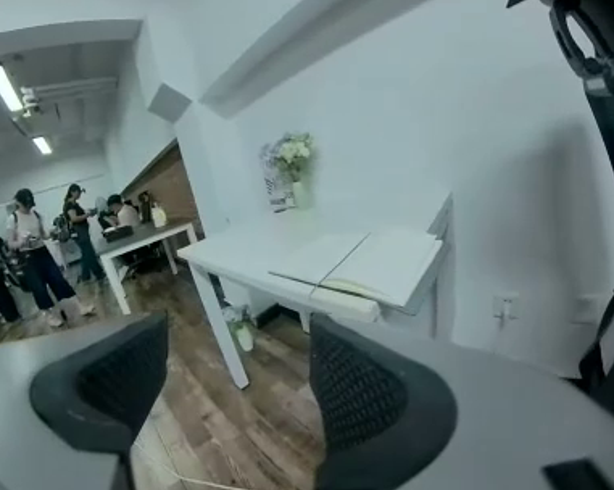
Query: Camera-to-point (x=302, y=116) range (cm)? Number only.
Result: 97
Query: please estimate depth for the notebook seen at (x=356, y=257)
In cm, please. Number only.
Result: 51
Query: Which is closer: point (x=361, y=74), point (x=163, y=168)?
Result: point (x=361, y=74)
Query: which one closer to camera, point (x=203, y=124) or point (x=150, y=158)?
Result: point (x=203, y=124)
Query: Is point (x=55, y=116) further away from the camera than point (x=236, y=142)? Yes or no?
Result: yes
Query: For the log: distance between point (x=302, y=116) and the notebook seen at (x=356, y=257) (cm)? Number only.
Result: 74
